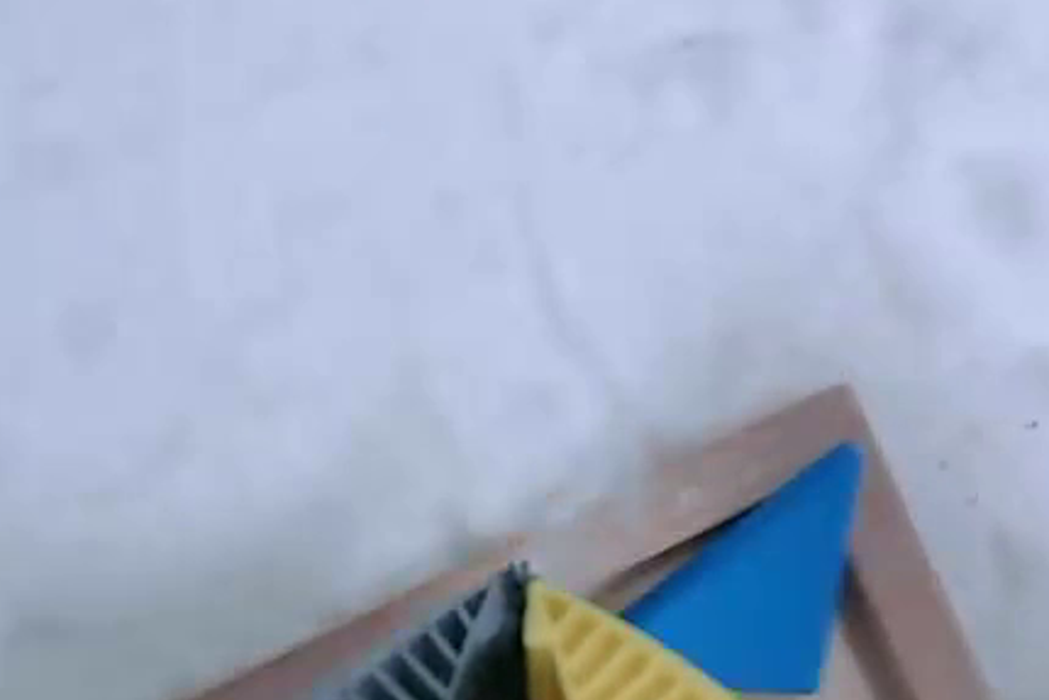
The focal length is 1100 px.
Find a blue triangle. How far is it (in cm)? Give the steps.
Position in the image: (750, 608)
Opposite edges: (735, 524), (828, 637)
Size in pixels = √((828 - 735)² + (637 - 524)²) = 146 px
Actual size ≈ 2.0 cm
Distance from the camera = focal length × actual size / size in pixels = 1100 × 2.0 / 146 = 15.1 cm
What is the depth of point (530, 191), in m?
0.159
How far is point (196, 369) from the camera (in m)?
0.155
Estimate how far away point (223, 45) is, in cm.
15.8
